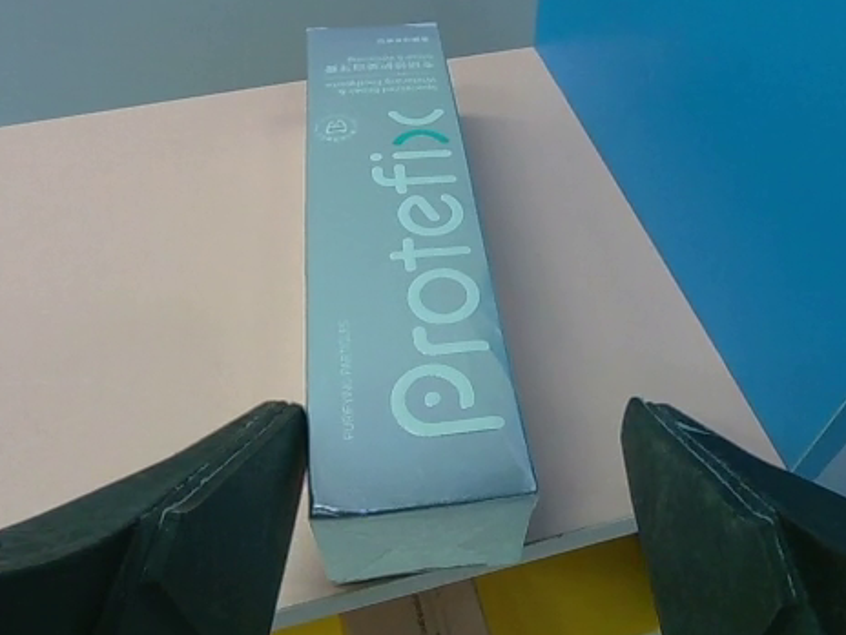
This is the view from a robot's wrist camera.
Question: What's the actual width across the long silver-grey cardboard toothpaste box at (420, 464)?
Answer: 41 mm

